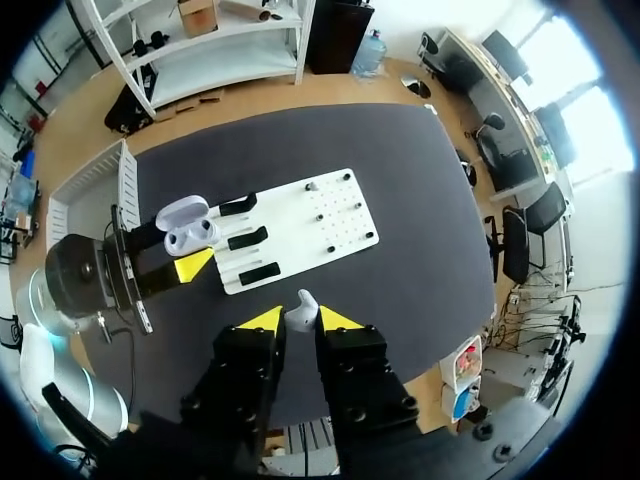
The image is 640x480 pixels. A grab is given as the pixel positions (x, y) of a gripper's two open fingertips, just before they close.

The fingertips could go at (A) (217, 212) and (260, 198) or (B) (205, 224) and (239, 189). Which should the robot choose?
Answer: A

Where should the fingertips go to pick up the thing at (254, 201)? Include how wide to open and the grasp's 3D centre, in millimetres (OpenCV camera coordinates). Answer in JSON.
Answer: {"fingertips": [[236, 197], [242, 219]], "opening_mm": 42, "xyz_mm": [-118, -44, 356]}

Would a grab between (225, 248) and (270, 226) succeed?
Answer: Yes

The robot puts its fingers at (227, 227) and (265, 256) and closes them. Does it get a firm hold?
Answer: Yes

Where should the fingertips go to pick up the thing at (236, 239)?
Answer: [[245, 229], [252, 252]]

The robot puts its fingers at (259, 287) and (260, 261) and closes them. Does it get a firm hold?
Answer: Yes

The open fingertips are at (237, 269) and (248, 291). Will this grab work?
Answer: Yes

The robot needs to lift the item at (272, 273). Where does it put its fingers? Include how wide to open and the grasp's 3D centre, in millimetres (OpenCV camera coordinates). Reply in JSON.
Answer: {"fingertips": [[256, 261], [264, 285]], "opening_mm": 42, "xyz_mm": [-80, 68, 350]}

